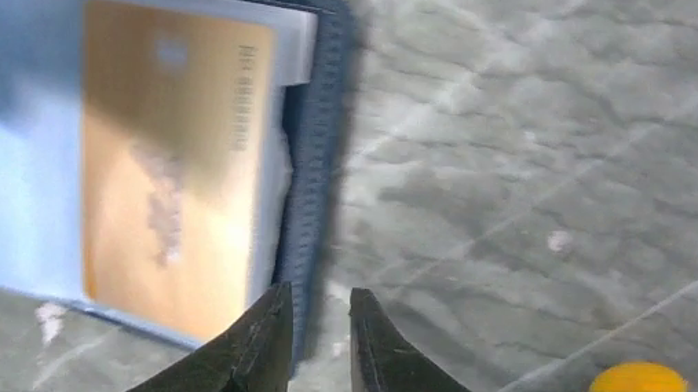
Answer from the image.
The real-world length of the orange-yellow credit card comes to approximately 0.085 meters.
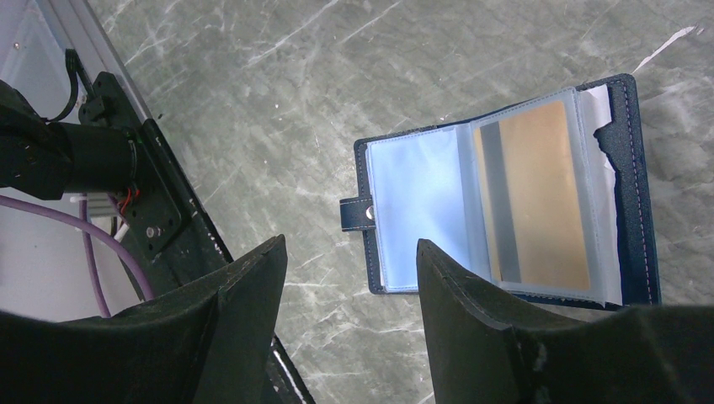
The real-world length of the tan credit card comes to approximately 0.084 meters.
